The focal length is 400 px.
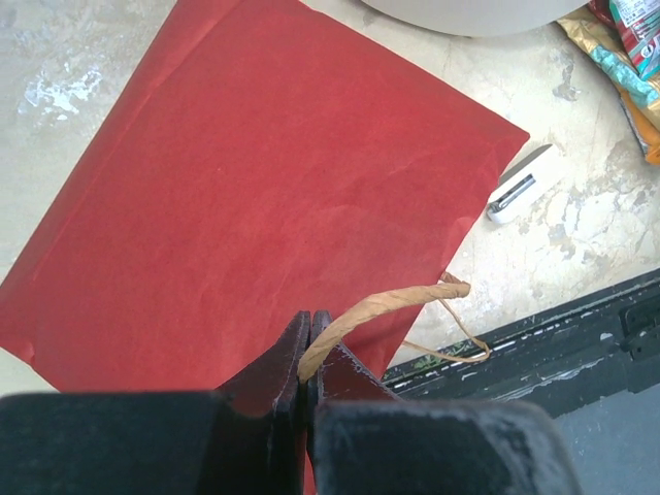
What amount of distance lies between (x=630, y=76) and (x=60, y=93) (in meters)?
0.582

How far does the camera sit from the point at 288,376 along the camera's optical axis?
8.5cm

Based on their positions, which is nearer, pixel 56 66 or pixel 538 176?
pixel 56 66

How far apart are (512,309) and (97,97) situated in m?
0.492

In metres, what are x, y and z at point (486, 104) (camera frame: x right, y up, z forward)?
(0.170, 0.165, 0.448)

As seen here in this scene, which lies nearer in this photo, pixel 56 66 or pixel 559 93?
pixel 56 66

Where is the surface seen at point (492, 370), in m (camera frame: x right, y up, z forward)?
(0.185, -0.140, 0.469)

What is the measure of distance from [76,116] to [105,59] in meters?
0.059

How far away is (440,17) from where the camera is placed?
0.384 meters

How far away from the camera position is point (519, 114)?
456 millimetres

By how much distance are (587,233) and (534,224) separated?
2.98 inches

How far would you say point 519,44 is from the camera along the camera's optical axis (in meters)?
0.450

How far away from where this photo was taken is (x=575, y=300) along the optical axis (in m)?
0.489

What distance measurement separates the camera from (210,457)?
0.035m

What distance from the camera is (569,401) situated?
488 millimetres

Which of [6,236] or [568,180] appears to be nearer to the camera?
[6,236]

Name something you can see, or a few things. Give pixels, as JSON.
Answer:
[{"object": "twine handle", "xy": [387, 303]}]

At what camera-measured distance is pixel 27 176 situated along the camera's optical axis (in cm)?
36.2
